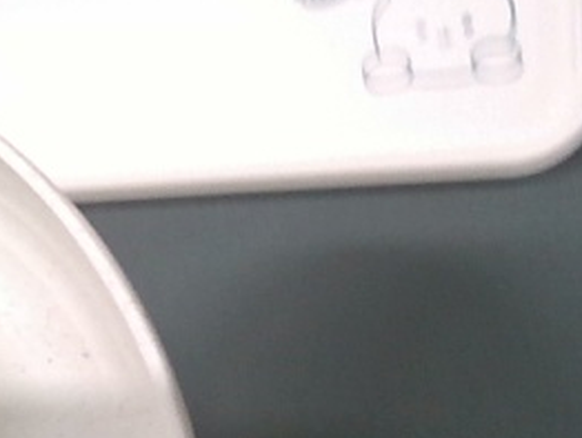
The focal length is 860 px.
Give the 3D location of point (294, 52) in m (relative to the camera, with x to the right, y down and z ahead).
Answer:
(0.001, -0.065, 0.343)

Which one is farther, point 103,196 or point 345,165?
point 103,196

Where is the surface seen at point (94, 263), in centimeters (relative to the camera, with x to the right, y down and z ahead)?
(-3.3, 0.8, 14.4)

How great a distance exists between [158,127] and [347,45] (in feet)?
0.28

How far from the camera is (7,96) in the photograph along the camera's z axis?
0.38 meters

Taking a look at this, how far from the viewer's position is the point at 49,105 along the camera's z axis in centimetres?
37.1

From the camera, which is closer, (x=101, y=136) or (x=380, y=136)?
(x=380, y=136)

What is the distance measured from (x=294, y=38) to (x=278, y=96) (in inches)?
0.91

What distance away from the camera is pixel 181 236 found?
0.36 metres

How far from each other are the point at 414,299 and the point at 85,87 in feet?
0.54

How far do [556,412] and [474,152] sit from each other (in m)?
0.10

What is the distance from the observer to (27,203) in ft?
0.51

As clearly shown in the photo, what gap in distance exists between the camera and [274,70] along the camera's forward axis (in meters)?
0.34

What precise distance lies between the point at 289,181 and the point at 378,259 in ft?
0.15

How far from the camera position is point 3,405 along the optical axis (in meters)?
0.17

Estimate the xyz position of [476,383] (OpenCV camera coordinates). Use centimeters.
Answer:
(6.9, 6.2, 32.3)

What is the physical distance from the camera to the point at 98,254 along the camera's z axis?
0.469 feet

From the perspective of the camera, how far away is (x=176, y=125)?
355mm

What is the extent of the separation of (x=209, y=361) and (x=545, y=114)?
16.1 centimetres

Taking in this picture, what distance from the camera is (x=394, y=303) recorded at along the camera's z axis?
1.089 feet

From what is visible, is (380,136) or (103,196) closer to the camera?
(380,136)
